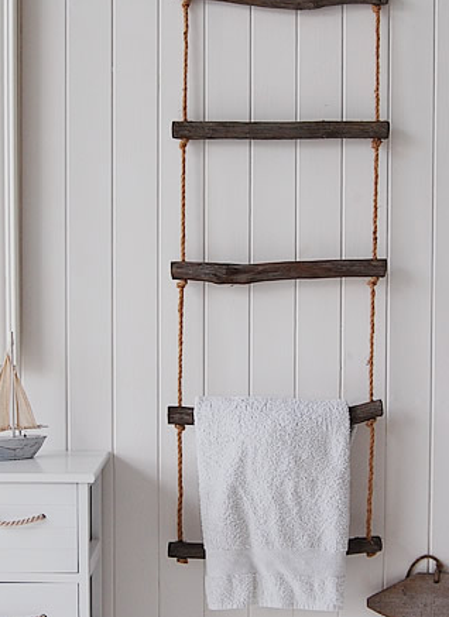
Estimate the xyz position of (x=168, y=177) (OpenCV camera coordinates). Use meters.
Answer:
(-0.12, -0.27, 2.22)

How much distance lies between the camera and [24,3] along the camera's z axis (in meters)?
2.23

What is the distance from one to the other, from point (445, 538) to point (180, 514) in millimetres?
565

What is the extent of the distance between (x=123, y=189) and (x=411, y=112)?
62 cm

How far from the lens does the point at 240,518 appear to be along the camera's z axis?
211 centimetres

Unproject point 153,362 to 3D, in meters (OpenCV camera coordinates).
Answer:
(-0.15, 0.11, 2.23)

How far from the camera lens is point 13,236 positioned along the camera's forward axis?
2.18 metres

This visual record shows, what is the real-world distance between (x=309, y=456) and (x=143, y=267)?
1.73 feet

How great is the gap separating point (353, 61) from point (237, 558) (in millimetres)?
1044

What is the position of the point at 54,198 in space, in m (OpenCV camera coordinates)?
(-0.35, -0.23, 2.23)

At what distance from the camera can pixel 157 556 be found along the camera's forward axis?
2.23 meters

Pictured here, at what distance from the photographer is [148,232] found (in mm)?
2224

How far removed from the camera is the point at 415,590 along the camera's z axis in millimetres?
2176

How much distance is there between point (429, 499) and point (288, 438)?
1.20 ft

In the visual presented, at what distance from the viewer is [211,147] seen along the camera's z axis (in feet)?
7.26

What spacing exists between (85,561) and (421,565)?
73cm

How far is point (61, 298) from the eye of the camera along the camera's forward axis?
223 cm

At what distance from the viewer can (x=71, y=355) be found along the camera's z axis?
7.32ft
